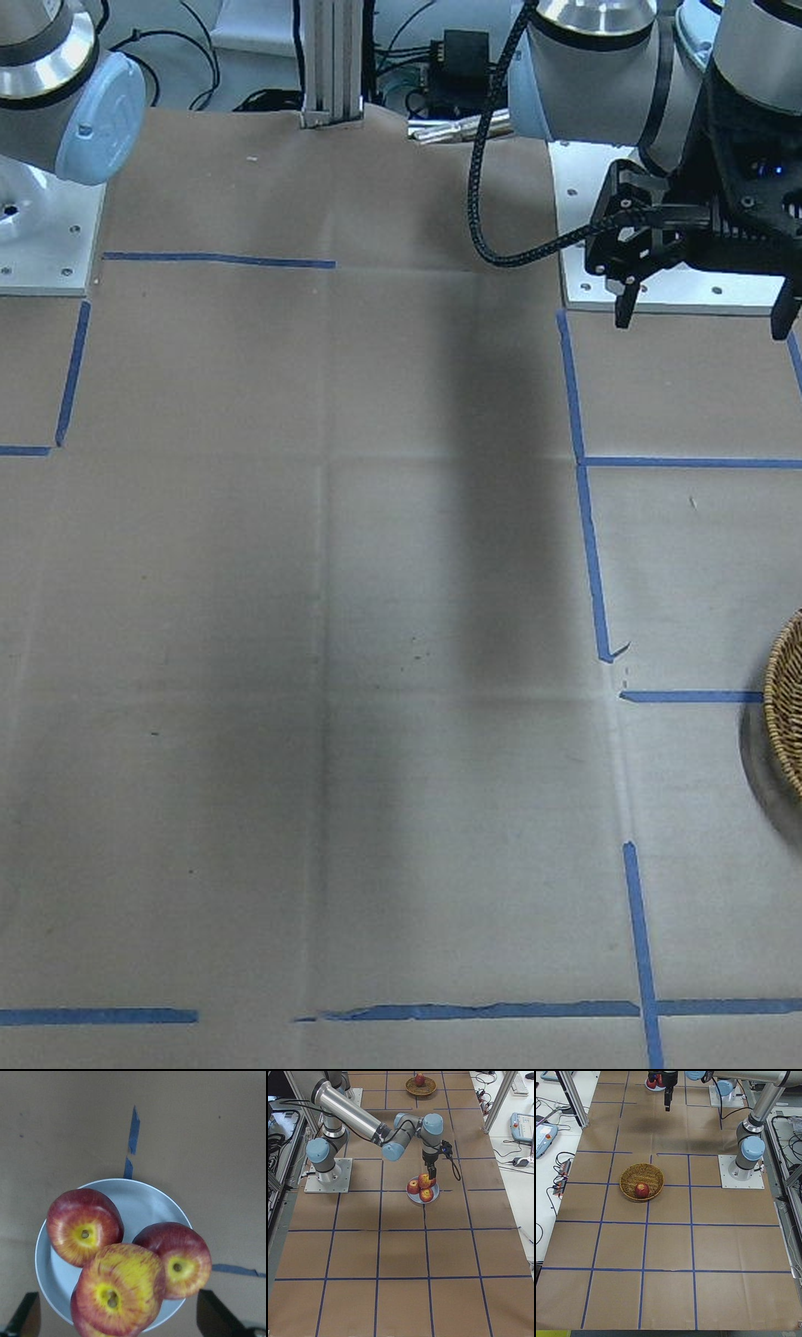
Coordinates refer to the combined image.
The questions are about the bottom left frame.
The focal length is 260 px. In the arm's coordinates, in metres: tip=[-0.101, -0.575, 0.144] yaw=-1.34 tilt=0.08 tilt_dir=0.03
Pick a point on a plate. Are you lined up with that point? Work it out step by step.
Plate: pixel (140, 1194)
Spot straight below the gripper: (114, 1284)
Offset right in the image ≈ 0.038 m
Offset up in the image ≈ 0.066 m
Image right, in the arm's axes = (cos(yaw), sin(yaw)) = (cos(-1.34), sin(-1.34)) = (0.229, -0.973)
Image up, in the arm's axes = (-sin(yaw), cos(yaw)) = (0.973, 0.229)
Move = offset right · image right + offset up · image up = 0.038 · (0.229, -0.973) + 0.066 · (0.973, 0.229) = (0.073, -0.022) m
Target = tip + move = (-0.101, -0.575) + (0.073, -0.022) = (-0.028, -0.597) m
Length of the move = √(0.073² + (-0.022)²) = 0.076 m
Lined up (within 0.02 m)? 0.076 ≥ 0.02, so no
